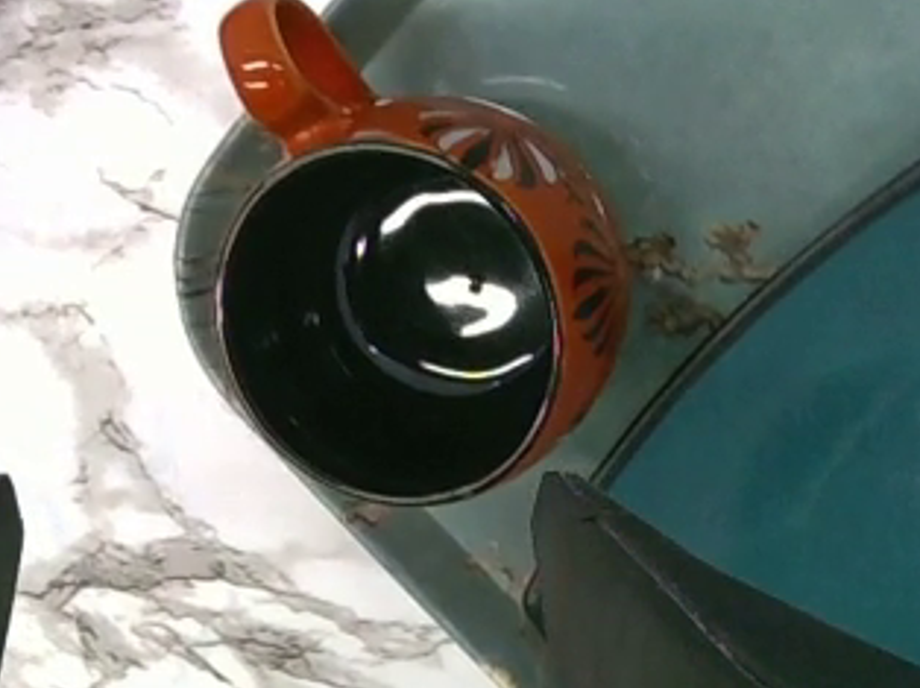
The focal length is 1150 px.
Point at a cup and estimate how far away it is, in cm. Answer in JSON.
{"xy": [423, 276], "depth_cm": 25.7}
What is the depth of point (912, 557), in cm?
23.3
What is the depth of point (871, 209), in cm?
21.5
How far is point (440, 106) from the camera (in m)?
0.226
